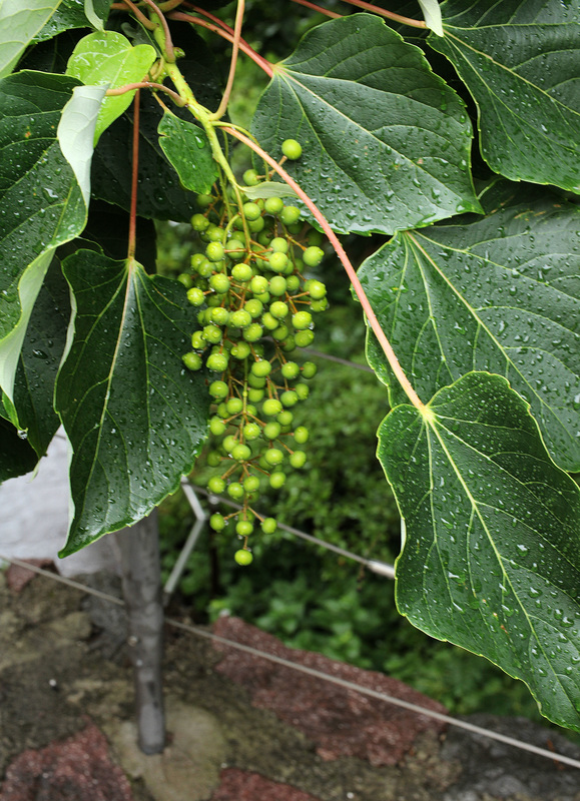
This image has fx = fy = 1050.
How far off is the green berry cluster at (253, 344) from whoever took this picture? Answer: ~0.585 m.
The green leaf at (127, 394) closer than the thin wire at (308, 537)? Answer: Yep.
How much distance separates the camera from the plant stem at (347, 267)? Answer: ~0.520 m.
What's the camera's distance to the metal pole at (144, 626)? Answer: ~0.965 m.
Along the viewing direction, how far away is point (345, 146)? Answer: ~0.576 m.
